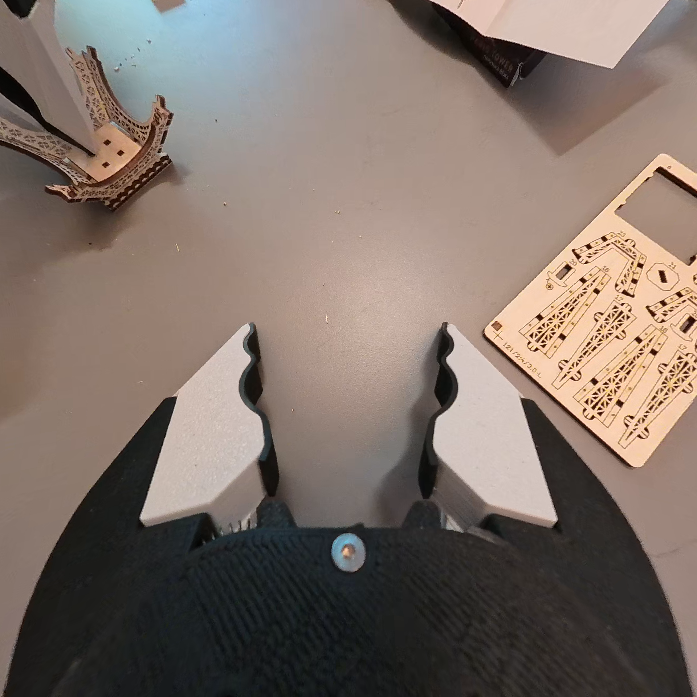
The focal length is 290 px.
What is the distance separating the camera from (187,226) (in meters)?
0.170

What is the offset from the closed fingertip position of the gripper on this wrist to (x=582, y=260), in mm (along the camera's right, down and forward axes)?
(128, -34, 8)

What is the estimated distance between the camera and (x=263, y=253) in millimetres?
165

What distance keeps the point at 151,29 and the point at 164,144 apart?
10.8 cm

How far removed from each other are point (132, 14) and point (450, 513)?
1.210 ft

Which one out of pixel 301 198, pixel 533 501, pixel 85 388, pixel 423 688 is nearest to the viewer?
pixel 423 688

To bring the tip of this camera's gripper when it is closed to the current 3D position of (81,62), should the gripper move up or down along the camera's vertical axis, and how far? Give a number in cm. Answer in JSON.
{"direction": "up", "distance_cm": 14.3}

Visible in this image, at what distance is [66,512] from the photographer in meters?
0.132

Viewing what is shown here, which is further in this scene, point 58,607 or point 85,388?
point 85,388

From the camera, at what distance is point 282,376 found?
147 millimetres

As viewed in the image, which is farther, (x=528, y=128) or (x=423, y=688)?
(x=528, y=128)

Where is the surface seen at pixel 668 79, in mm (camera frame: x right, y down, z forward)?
(212, -179, 194)

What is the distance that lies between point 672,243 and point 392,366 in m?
0.174

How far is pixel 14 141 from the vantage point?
0.154 m

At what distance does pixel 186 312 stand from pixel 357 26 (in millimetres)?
238

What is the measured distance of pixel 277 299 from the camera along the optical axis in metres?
0.158

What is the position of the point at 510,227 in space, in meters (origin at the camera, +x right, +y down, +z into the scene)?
(0.093, -0.069, 0.168)

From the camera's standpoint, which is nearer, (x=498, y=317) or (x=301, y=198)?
(x=498, y=317)

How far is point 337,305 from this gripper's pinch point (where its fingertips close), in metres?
0.012

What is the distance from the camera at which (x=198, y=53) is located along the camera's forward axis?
205mm

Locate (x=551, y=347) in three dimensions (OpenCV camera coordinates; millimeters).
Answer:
(103, 0, 148)

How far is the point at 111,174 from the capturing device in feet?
0.547

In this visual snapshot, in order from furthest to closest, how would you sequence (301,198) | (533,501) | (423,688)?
(301,198)
(533,501)
(423,688)

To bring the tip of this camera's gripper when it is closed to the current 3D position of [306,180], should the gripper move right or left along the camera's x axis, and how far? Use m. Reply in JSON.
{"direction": "left", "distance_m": 0.025}

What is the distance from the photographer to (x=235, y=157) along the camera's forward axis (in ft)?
0.597

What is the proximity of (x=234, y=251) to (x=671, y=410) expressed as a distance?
235mm
